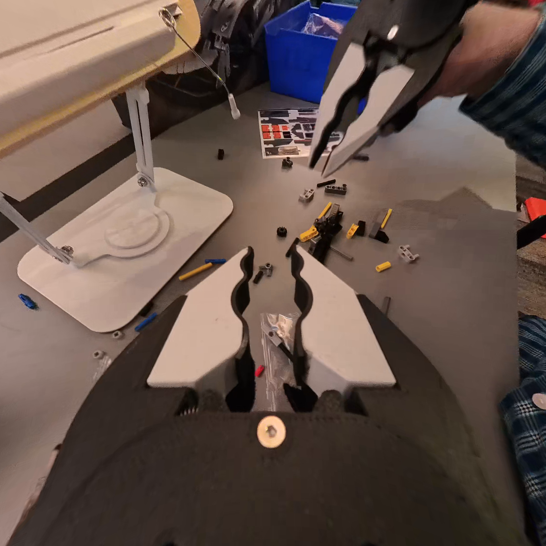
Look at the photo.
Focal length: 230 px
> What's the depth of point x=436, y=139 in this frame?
42 cm.
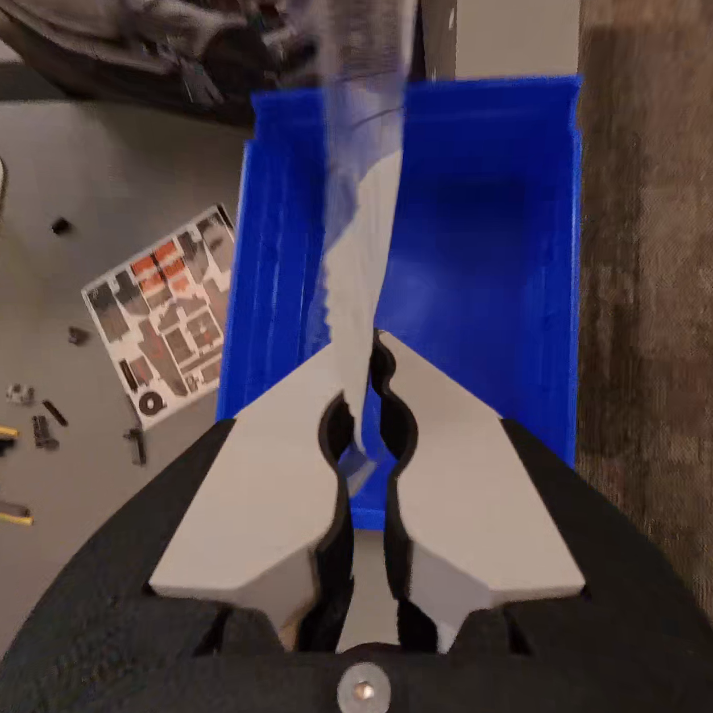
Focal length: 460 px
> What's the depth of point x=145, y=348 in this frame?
42 cm.
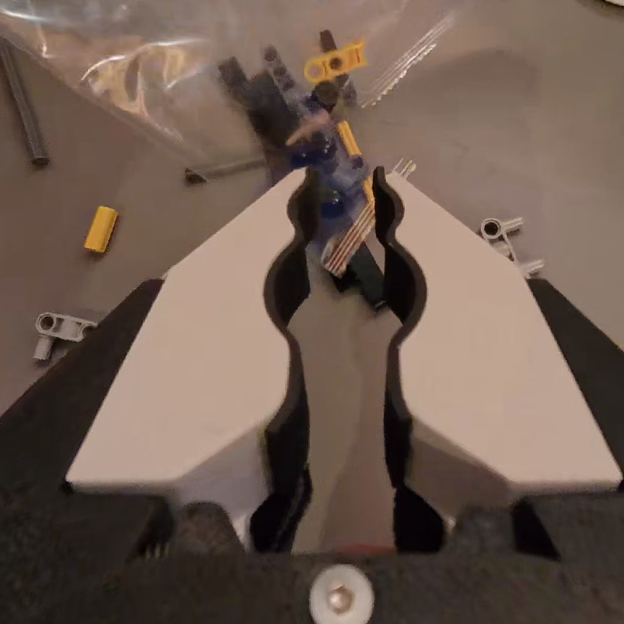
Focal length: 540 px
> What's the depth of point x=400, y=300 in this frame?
11 cm.
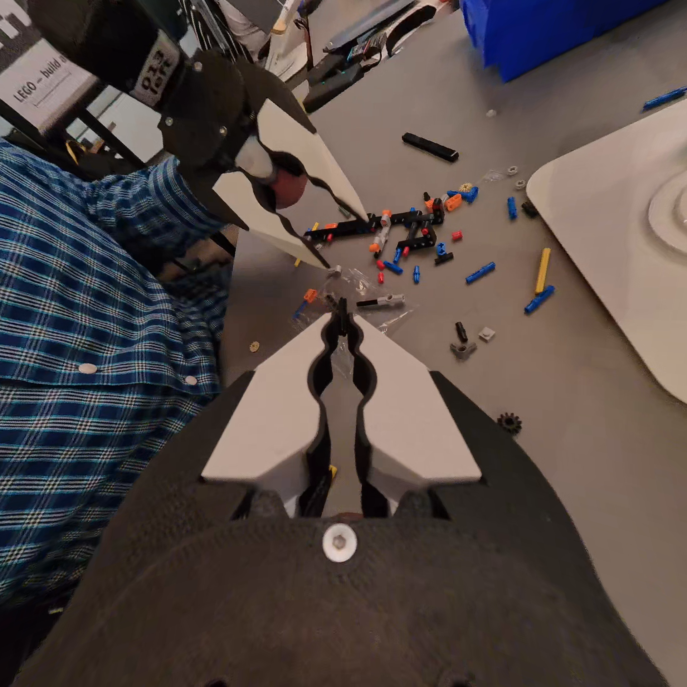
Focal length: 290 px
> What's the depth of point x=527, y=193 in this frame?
25 cm.
